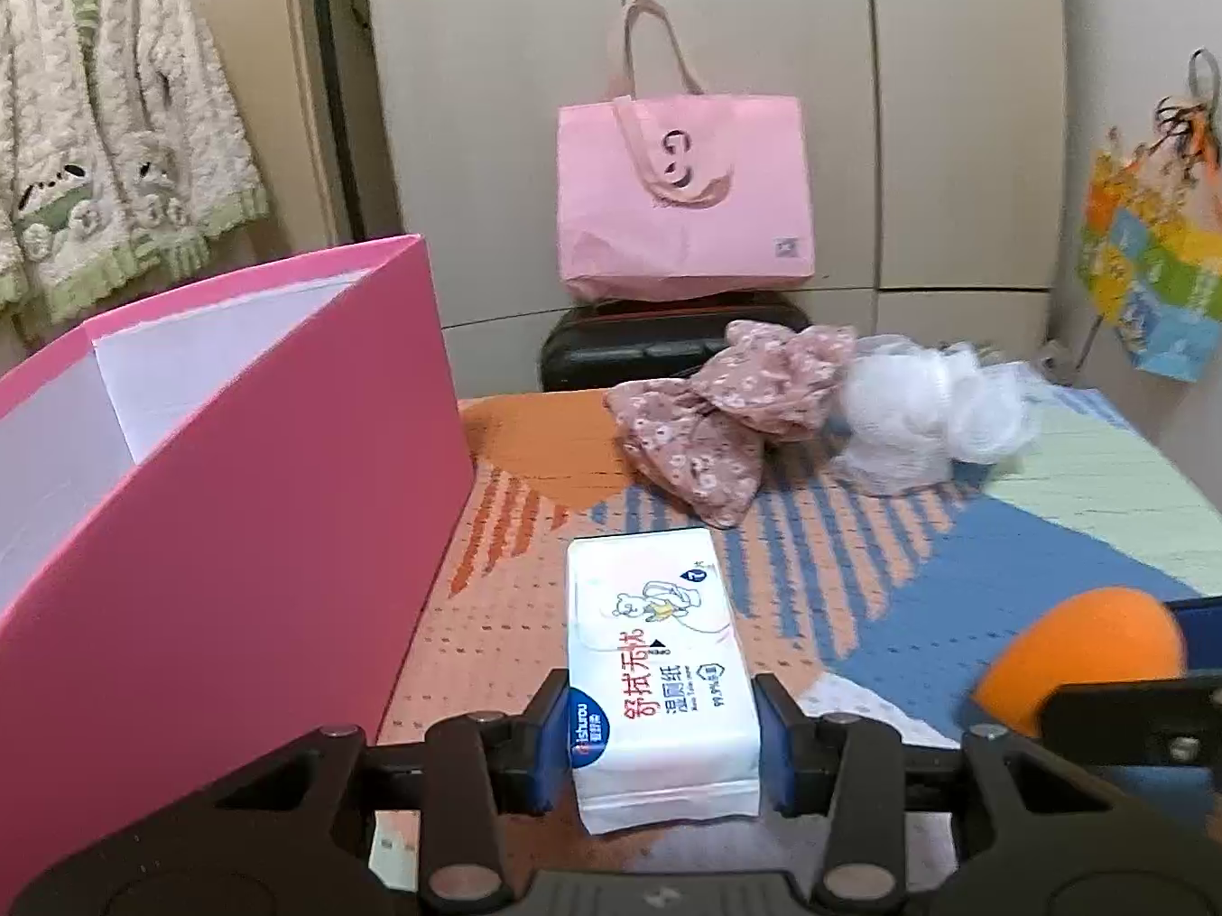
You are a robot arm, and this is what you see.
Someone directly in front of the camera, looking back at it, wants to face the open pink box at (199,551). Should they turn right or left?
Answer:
Right
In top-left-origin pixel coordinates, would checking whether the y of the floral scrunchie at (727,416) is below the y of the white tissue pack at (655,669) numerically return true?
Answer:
Yes
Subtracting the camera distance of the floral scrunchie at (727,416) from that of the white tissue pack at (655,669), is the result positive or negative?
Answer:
Negative
